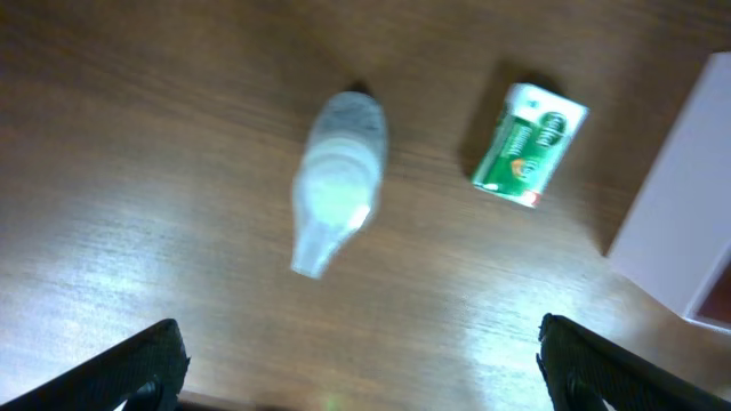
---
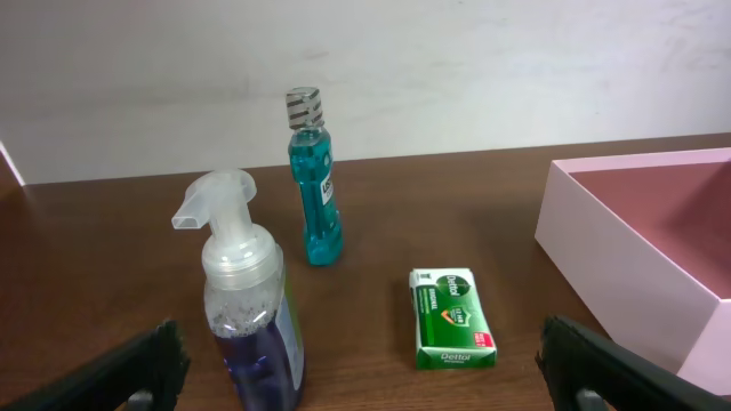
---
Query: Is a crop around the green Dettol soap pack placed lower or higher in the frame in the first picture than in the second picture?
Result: Higher
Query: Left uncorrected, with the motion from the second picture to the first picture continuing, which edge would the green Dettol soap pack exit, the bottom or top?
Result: Top
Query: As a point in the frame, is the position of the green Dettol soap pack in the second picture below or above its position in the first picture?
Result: Below
